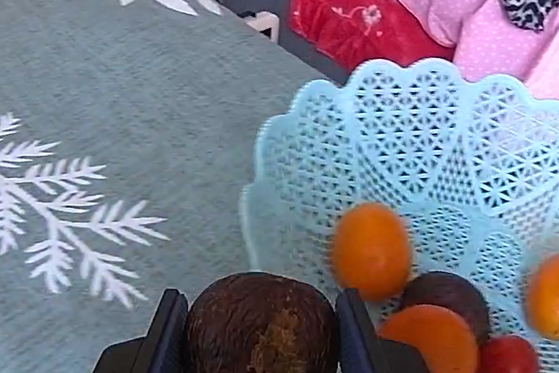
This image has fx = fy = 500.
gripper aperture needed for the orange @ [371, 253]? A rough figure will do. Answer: Looks like 35 mm.
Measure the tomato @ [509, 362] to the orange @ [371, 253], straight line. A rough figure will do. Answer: Straight line: 74 mm.
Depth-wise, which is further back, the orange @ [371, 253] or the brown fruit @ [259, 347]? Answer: The orange, I'd say.
